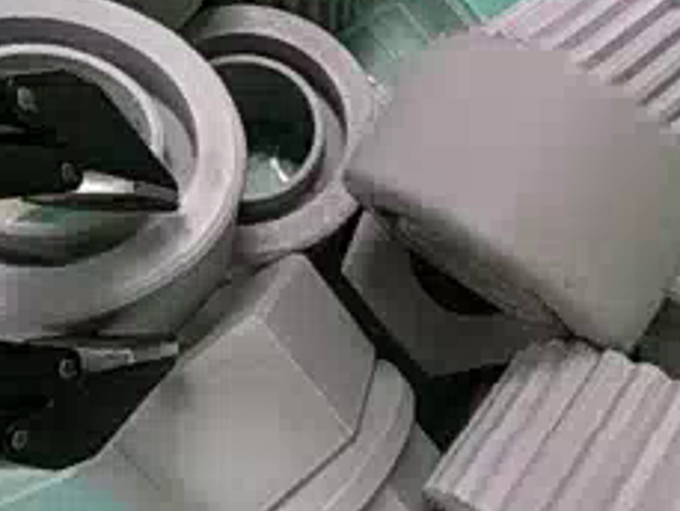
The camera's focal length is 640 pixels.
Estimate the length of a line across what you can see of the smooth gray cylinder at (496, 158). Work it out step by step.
True size ~ 8.7 cm
Opposite edges: (397, 94), (673, 274)
Size in the image = sqrt((673 - 397)**2 + (274 - 94)**2) = 330 px
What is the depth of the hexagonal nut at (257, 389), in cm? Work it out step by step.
True size ~ 7.5 cm
Opposite edges: (151, 481), (345, 314)
Size in the image = sqrt((345 - 151)**2 + (481 - 314)**2) = 256 px
Depth = focal length * true size / size in the image = 640 * 7.5 / 256 = 18.8 cm
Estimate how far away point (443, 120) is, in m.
0.156
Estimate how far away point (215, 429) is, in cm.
18.2
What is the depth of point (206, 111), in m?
0.163
